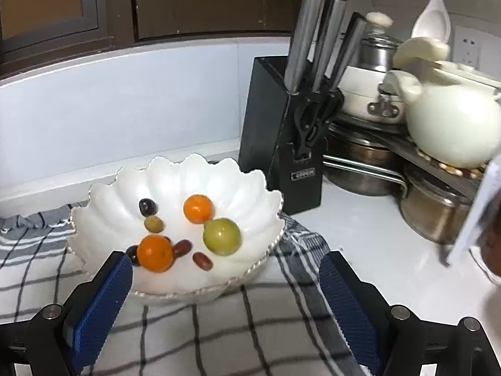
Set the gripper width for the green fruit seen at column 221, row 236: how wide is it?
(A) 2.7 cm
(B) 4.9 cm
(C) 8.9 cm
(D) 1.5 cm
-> B
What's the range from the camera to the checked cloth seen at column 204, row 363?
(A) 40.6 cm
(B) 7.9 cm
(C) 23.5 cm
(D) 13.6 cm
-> C
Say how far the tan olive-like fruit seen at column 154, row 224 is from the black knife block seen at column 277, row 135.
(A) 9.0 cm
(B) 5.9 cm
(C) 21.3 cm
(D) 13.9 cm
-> C
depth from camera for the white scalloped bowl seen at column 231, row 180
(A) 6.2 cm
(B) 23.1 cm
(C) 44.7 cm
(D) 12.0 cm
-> C
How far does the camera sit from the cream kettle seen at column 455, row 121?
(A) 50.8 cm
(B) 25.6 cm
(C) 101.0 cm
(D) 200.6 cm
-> B
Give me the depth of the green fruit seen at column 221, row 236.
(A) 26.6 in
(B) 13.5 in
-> B
